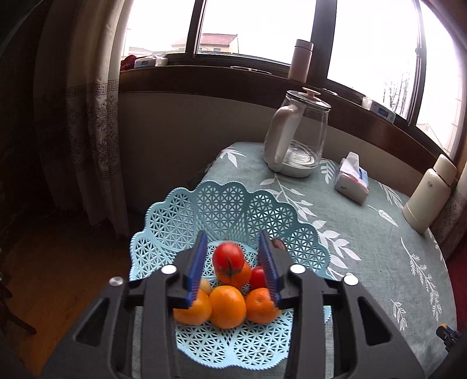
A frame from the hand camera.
**Of the two sideways gaps around the tissue pack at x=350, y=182, is the gap to the left border the smaller one?
(A) no (B) yes**
A

**Wiping the photo from its right edge toward its left edge, which gets reached sooner, the small red tomato at x=227, y=257 or the tissue pack?
(A) the small red tomato (B) the tissue pack**
B

**If depth keying removed only the more distant of the tissue pack and the small red tomato at x=227, y=257, would the small red tomato at x=227, y=257 stay in the picture?
(A) no (B) yes**
B

